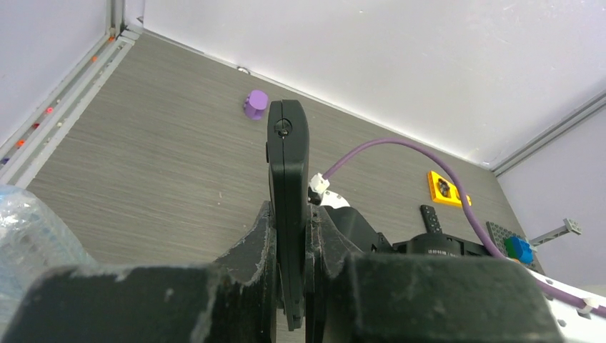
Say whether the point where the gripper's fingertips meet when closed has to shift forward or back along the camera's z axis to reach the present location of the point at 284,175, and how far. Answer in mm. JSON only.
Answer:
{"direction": "back", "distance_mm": 56}

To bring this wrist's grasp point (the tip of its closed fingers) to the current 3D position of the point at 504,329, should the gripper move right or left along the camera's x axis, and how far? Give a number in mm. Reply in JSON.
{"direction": "right", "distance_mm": 23}

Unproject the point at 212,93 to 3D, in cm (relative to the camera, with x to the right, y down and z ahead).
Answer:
(-19.3, -16.7, 65.7)

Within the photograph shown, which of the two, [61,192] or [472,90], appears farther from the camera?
[472,90]

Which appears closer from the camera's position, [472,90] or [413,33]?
[413,33]

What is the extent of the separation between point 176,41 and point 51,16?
28.3 cm

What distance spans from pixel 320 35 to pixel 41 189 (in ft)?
2.001

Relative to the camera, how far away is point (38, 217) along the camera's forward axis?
0.667ft

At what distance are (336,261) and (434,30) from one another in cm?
78.2

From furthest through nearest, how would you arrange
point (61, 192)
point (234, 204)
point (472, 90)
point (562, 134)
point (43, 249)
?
point (562, 134) → point (472, 90) → point (234, 204) → point (61, 192) → point (43, 249)

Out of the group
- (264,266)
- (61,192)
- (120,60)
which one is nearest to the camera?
(264,266)

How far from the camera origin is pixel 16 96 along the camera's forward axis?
1.505 feet

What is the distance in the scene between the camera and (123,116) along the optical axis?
0.526 metres

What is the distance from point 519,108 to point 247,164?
2.620ft

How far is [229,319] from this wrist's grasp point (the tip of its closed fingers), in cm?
10.9

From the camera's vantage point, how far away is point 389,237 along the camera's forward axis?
2.073ft

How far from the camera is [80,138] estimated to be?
0.468 m

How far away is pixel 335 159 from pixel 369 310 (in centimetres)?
67.6

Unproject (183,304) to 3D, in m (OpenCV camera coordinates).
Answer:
(-0.012, 0.013, 0.031)

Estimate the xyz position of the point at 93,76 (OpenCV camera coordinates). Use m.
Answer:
(-0.386, -0.177, 0.562)

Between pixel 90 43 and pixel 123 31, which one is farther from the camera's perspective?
pixel 123 31

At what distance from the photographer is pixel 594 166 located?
81.0 cm

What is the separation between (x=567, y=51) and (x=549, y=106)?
17.4cm

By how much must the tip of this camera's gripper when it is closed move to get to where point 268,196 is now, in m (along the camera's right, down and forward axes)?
(-0.059, 0.025, 0.411)

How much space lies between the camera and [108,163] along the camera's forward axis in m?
0.464

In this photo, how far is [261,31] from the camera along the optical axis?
71.8 cm

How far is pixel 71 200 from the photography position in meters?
0.411
